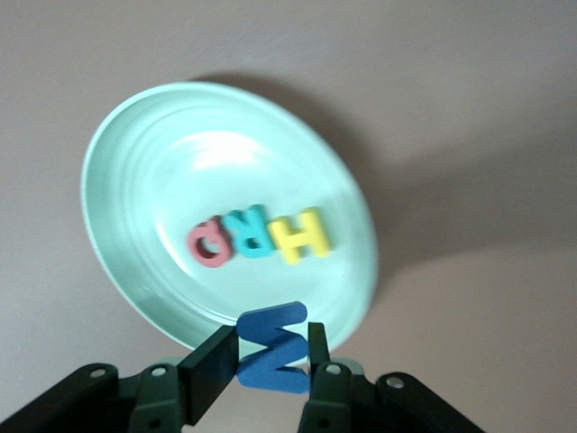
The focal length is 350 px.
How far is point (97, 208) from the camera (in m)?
0.243
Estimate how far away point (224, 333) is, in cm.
14.7
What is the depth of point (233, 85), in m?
0.199
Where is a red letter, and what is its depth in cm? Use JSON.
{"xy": [211, 244], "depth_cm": 24.6}
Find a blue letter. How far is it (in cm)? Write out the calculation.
Location: (274, 340)
Edges: (272, 307), (272, 390)
Apparent span = 390 - 307 = 83 px
Real span ~ 3.4 cm
Depth = focal length * real span / apparent span = 350 * 3.4 / 83 = 14.3 cm
